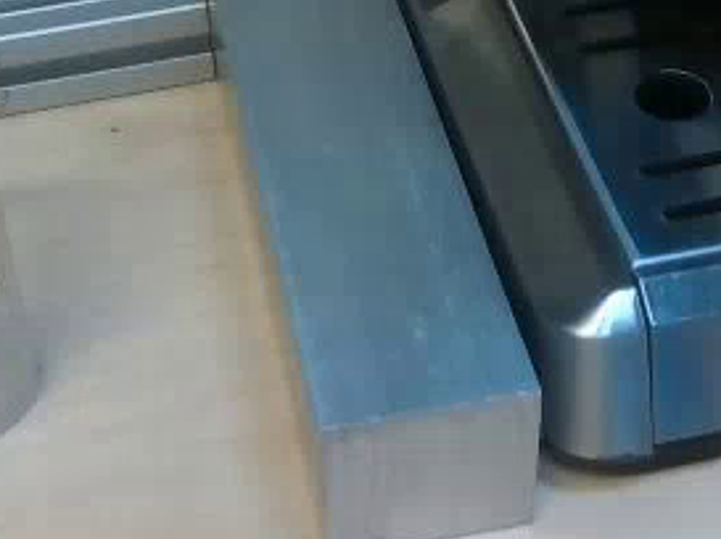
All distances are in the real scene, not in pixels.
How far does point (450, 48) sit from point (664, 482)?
0.412 feet

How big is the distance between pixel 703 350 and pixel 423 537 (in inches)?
3.06

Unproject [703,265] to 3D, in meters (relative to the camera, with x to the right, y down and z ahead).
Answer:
(0.076, -0.001, 0.358)

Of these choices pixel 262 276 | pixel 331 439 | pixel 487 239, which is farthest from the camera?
pixel 262 276

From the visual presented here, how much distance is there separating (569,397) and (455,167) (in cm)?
6.5

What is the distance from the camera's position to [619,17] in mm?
423

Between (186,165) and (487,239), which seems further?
(186,165)

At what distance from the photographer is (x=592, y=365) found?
0.357 metres

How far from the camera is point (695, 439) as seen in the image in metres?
0.396

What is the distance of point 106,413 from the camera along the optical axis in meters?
0.407

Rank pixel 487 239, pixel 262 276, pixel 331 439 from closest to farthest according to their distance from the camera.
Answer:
pixel 331 439
pixel 487 239
pixel 262 276

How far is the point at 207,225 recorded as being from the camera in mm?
454

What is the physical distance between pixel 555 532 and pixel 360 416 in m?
0.067

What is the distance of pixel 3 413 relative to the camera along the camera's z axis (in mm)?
401

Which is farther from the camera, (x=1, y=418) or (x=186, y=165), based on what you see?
(x=186, y=165)

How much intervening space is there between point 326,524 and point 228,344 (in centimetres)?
7.5

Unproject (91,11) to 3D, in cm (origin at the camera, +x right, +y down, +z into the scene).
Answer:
(-8.1, -7.8, 48.2)

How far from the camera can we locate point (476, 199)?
391mm

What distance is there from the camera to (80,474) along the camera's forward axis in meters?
0.395

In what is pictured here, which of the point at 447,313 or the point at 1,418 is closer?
the point at 447,313

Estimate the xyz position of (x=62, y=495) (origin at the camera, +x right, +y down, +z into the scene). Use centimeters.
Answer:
(-7.3, 5.5, 39.1)

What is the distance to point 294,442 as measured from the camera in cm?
39.9

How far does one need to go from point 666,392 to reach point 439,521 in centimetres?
6.0
